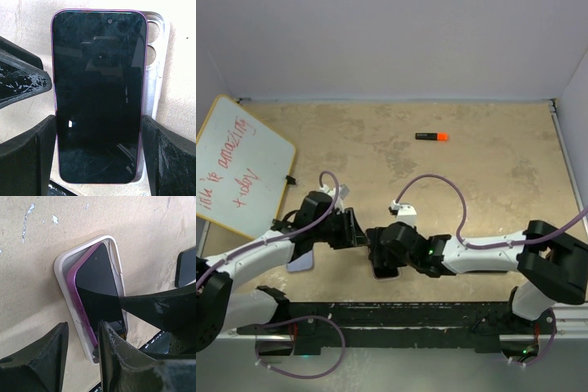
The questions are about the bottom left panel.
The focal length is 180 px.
how far left or right do the fingers have to go to be in line with the phone case at x=60, y=265
=> 22 mm to the left, roughly.
Estimate how far the dark slab at x=195, y=263 sits to the left or right of the gripper tips.
=> Roughly 215 mm to the right.
Along the gripper's axis, how far is the dark slab at x=195, y=263 ahead of the jaws?
=> Looks like 204 mm.
Depth reading at the phone case at x=60, y=265?
=> Its depth is about 159 mm.
